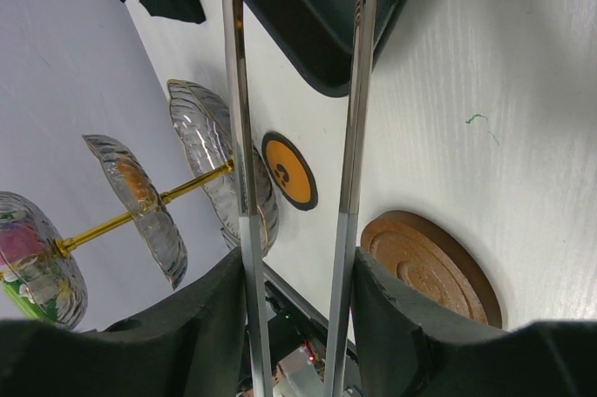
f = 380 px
Q1. In the image, should the brown saucer located at (405, 241) move up or down to reach the black tray located at (308, 25)?
A) down
B) up
A1. B)

Q2. To place the black tray located at (308, 25) at the brown saucer located at (405, 241), which direction across the image would it travel, left or right?
A) right
B) left
A2. A)

